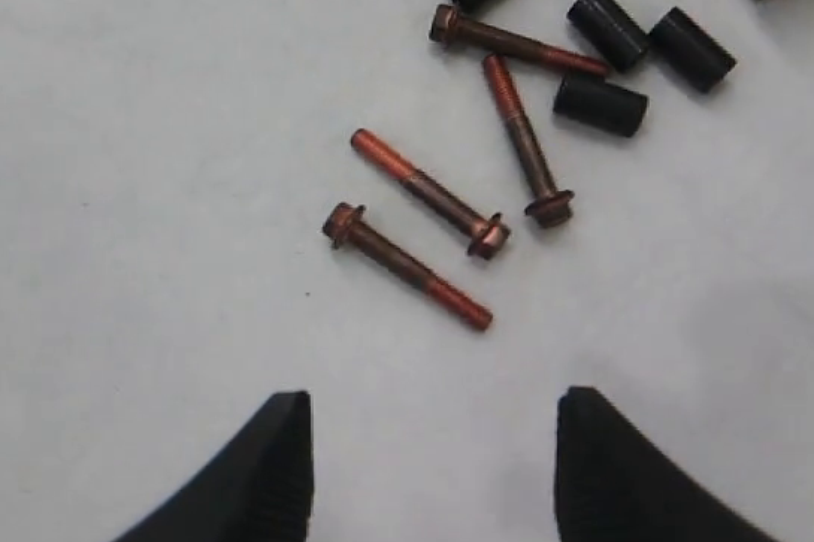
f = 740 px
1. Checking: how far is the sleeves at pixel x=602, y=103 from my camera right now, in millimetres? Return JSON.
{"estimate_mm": 291}
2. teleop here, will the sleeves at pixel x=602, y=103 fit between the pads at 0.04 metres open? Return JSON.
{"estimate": true}
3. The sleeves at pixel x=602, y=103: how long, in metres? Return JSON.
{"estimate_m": 0.034}
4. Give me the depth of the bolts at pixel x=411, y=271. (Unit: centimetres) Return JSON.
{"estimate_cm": 28.3}
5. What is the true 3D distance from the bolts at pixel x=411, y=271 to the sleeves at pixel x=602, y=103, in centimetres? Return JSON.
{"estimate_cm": 10.0}
